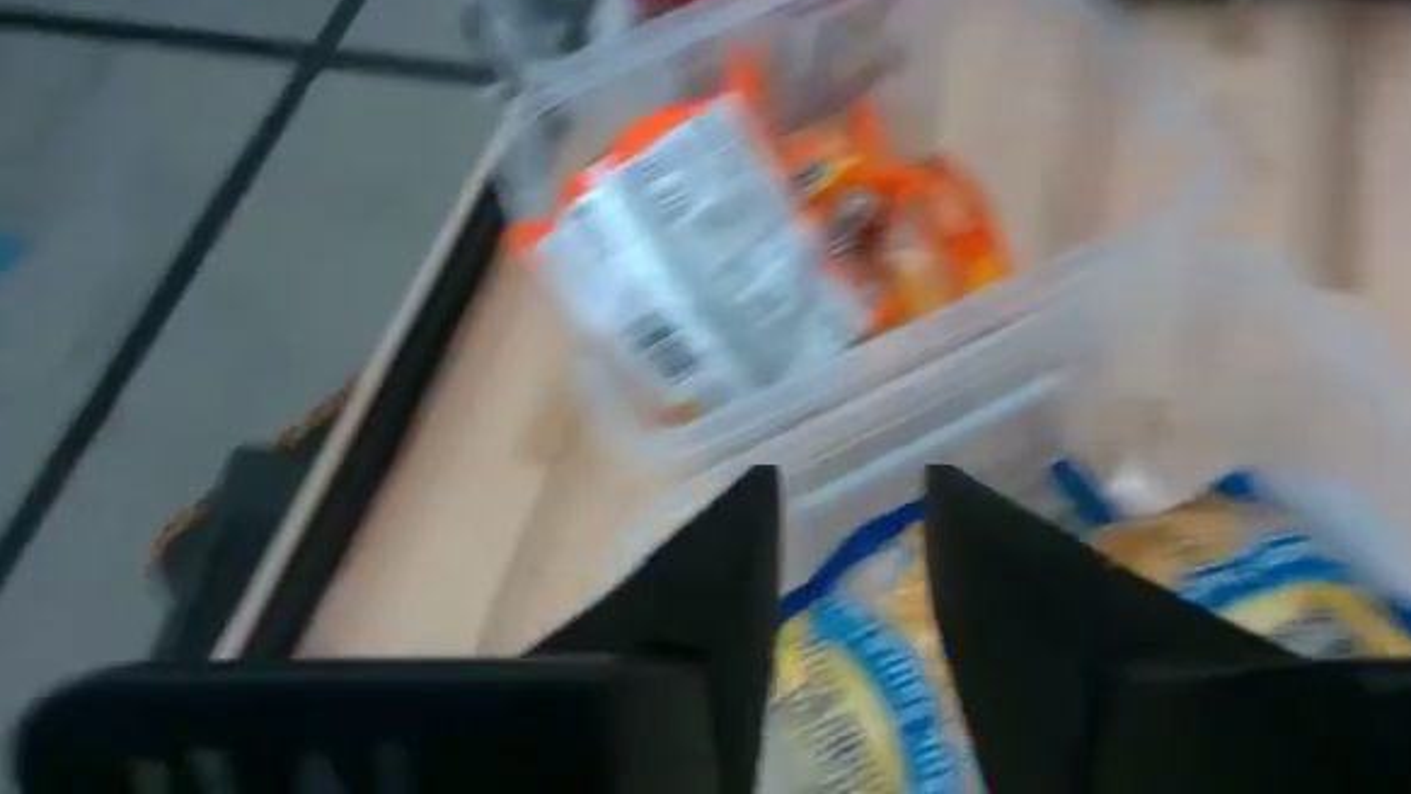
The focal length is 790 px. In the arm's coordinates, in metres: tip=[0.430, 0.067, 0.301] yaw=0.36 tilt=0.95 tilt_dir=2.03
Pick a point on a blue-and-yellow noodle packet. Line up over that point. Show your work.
Blue-and-yellow noodle packet: at (1223, 550)
Going straight down, the gripper lands at: (887, 730)
Offset right in the picture: about 0.118 m
Offset up in the picture: about 0.049 m
Picture right, in the arm's axes = (cos(yaw), sin(yaw)) = (cos(0.36), sin(0.36)) = (0.936, 0.352)
Picture up, in the arm's axes = (-sin(yaw), cos(yaw)) = (-0.352, 0.936)
Move = offset right * picture right + offset up * picture up = 0.118 * (0.936, 0.352) + 0.049 * (-0.352, 0.936) = (0.093, 0.087) m
Goal = tip + move = (0.430, 0.067) + (0.093, 0.087) = (0.523, 0.154) m
Length of the move = sqrt(0.093^2 + 0.087^2) = 0.127 m
Lined up to begin with (within 0.02 m)? 0.127 >= 0.02, so no
